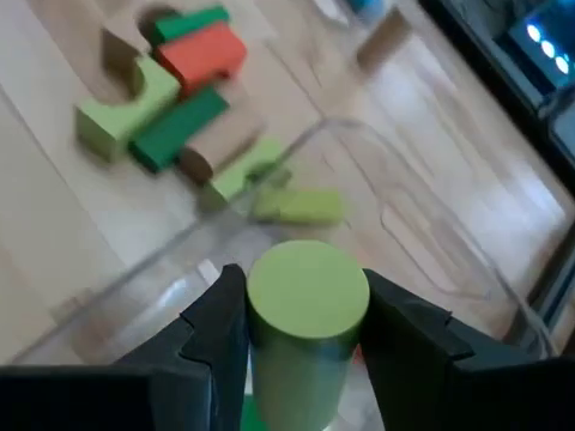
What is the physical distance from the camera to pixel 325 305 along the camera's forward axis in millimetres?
90

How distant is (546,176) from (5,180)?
20.14 inches

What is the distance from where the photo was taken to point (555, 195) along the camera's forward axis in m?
0.445

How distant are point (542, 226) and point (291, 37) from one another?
0.317 m

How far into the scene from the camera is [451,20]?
1.518ft

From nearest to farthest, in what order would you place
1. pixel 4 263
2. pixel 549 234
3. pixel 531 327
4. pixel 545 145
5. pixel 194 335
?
1. pixel 194 335
2. pixel 4 263
3. pixel 531 327
4. pixel 549 234
5. pixel 545 145

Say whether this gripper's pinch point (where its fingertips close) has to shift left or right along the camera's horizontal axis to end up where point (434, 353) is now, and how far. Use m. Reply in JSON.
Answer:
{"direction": "right", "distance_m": 0.019}

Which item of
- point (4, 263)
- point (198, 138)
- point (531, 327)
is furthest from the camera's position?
point (531, 327)

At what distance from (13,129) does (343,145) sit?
235 millimetres

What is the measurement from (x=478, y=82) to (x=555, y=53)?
2497 millimetres

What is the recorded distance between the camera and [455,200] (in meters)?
0.369

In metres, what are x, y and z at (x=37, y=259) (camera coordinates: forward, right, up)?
(0.202, -0.134, -0.023)

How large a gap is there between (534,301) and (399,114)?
20.8 cm

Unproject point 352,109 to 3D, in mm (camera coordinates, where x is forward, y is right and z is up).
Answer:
(352, 58, 95)

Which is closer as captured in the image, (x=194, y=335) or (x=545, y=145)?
(x=194, y=335)

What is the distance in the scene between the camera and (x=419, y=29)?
1.472 feet

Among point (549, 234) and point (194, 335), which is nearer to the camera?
point (194, 335)

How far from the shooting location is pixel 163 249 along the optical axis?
234 mm

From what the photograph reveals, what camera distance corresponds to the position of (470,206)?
37.6 cm

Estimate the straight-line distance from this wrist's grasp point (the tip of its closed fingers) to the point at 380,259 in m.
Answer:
0.208

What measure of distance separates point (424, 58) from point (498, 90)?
4.10 inches

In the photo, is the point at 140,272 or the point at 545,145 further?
the point at 545,145

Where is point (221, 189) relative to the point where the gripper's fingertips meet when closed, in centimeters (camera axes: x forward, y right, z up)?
(12.2, -4.5, 3.4)

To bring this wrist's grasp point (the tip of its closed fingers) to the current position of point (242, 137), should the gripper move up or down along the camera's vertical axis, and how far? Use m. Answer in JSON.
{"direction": "up", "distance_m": 0.070}

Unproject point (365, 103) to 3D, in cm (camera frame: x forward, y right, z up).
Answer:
(36.3, 7.2, 10.3)

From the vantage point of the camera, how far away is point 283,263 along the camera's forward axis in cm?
9.8

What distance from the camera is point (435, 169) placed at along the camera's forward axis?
0.373 meters
